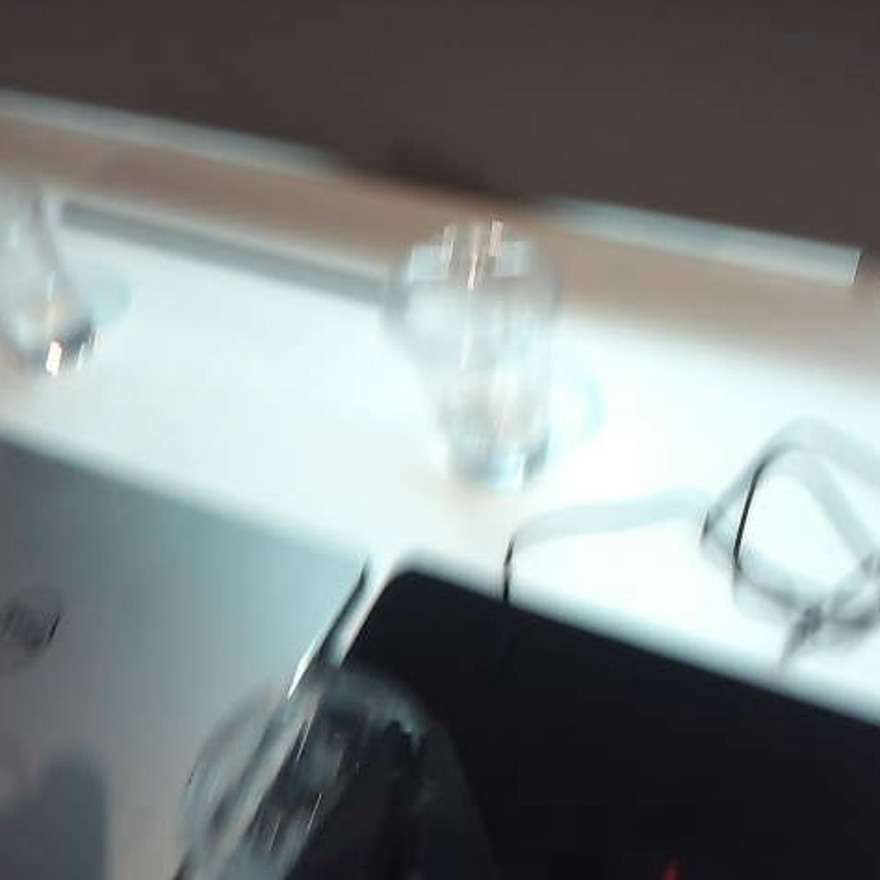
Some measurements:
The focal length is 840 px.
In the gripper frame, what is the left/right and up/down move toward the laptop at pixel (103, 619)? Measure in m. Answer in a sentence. The alignment correction needed for the laptop at pixel (103, 619) in the gripper frame is 0.219 meters to the left and 0.257 meters down.
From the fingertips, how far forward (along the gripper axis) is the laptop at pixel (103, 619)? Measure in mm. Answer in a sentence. Moving straight along its axis, the tool tip reaches the level of the laptop at pixel (103, 619) after 284 millimeters.
